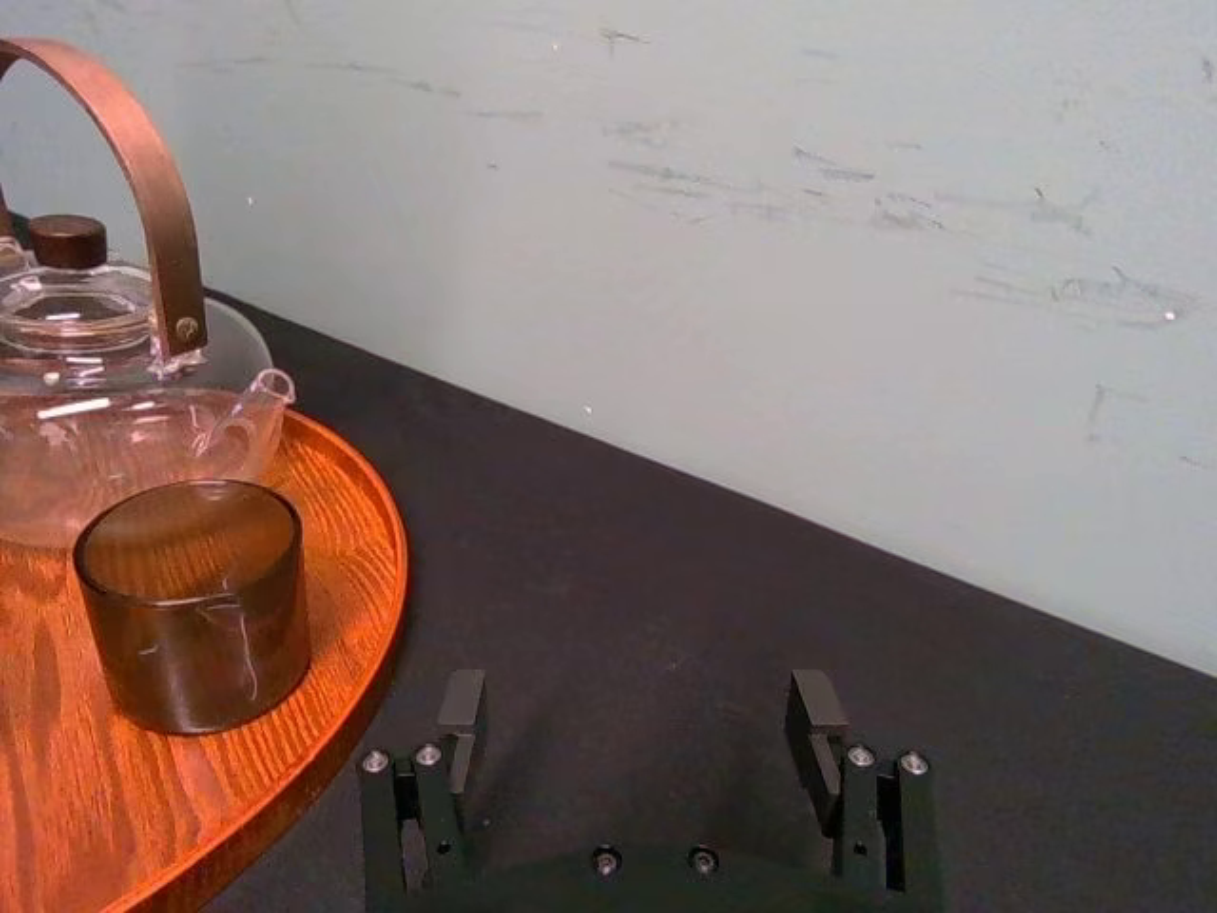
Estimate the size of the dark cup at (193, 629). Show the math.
Real size: about 8.4 cm
Edge pixels: (183, 484), (200, 730)
Size in the image = sqrt((200 - 183)^2 + (730 - 484)^2) = 247 px
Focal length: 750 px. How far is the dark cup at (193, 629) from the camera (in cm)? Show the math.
Depth = focal length * real size / size in the image = 750 * 8.4 / 247 = 25.5 cm
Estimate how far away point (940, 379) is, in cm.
35.9
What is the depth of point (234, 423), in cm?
29.9
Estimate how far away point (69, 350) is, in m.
0.282
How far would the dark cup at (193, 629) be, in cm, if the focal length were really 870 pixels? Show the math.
Depth = focal length * real size / size in the image = 870 * 8.4 / 247 = 29.6 cm
